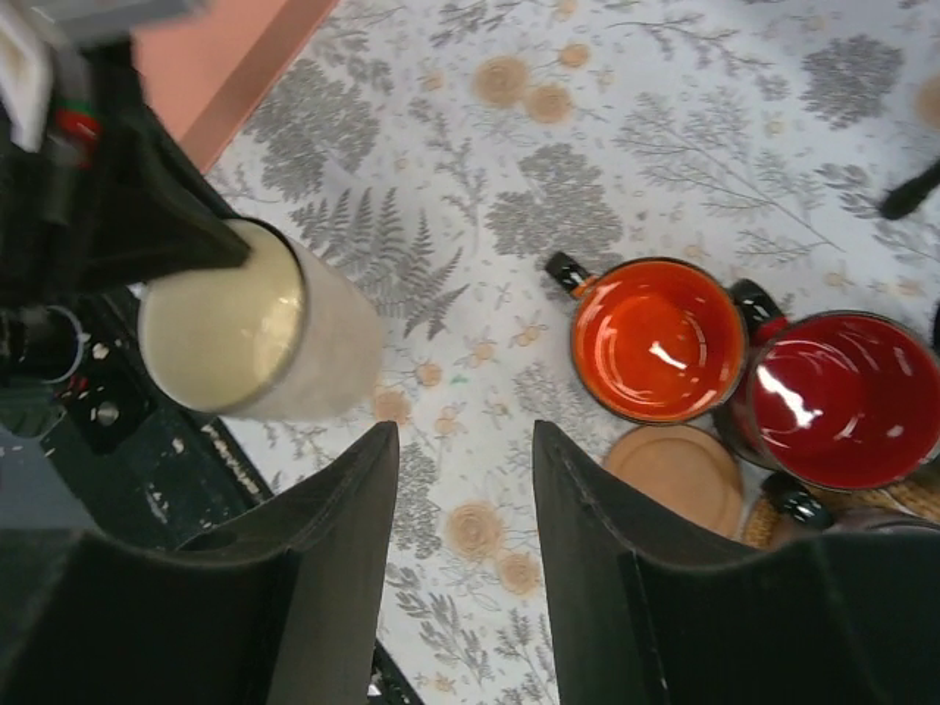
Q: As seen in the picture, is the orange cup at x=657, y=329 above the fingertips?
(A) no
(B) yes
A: (B)
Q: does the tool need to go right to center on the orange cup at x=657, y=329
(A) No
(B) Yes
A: (B)
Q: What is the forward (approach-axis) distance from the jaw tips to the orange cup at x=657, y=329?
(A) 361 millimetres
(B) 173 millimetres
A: (B)
